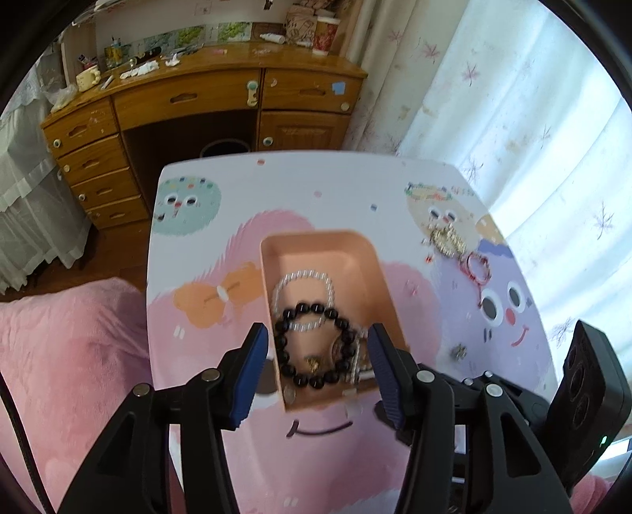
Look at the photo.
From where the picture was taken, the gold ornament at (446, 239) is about 37.2 cm away.
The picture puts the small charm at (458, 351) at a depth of 27.8 cm.
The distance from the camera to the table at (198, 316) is 24.1 cm.
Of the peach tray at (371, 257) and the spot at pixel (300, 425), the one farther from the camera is the peach tray at (371, 257).
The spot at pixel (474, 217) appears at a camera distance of 43.3 cm.
